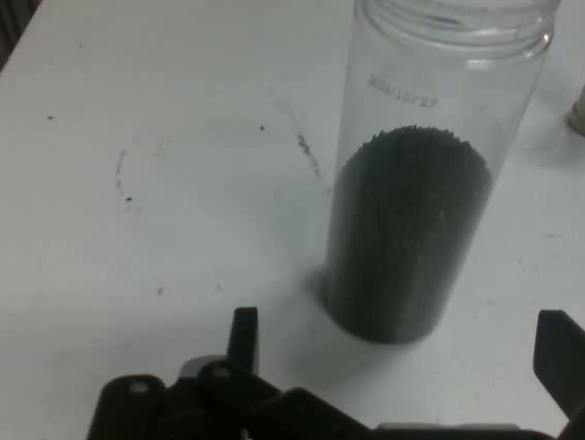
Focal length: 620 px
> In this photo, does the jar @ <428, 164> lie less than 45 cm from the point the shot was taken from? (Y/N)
Y
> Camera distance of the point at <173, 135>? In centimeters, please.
About 40.4 cm
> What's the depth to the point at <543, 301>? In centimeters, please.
About 32.7 cm
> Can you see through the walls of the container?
Yes, it's clear.
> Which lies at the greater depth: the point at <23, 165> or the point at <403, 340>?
The point at <23, 165>
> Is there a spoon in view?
No, there isn't one.
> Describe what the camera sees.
A clear jar partly filled with dark, grainy material stands on a white surface with some specks and smudges. Black gripper parts show along the bottom of the view. A small part of another object is visible at the right edge.
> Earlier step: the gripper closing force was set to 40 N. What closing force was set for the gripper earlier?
40 N
